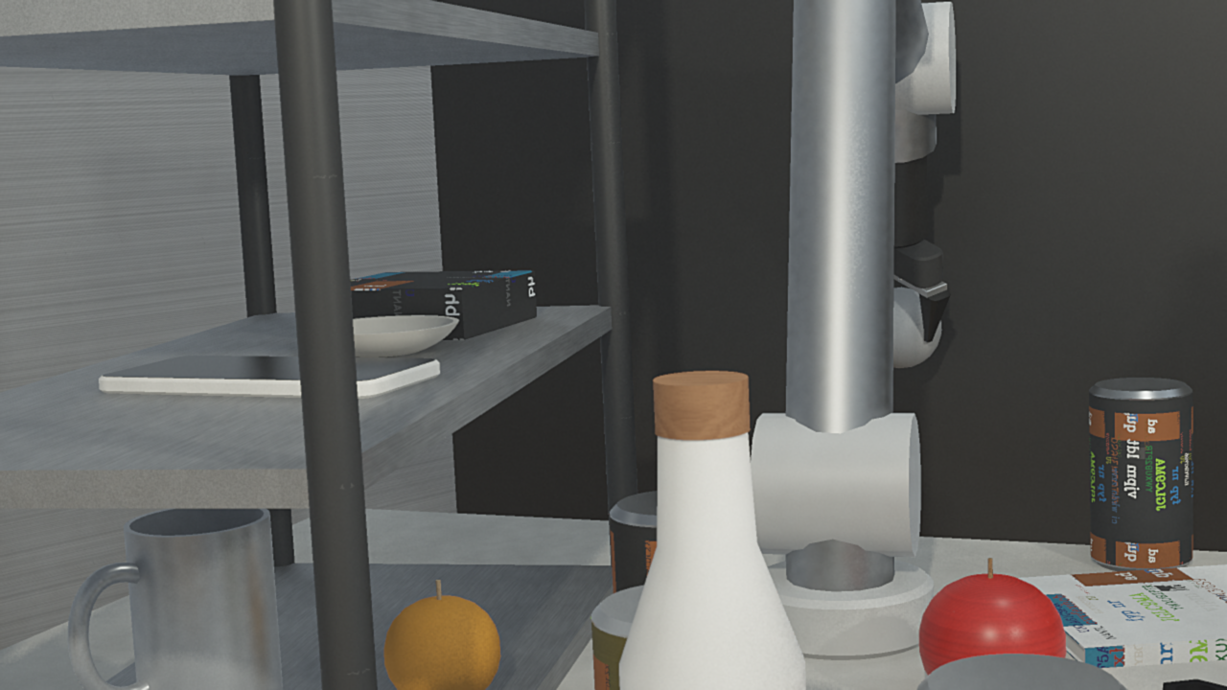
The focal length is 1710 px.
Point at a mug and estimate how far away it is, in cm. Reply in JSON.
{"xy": [191, 602], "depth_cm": 83.9}
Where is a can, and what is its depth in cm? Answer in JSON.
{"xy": [1141, 473], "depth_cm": 111.3}
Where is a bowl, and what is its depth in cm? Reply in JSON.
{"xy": [399, 339], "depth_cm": 90.4}
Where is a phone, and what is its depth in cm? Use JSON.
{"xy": [258, 376], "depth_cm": 81.3}
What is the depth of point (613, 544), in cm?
84.9
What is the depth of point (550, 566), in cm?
115.7
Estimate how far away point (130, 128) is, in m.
3.087
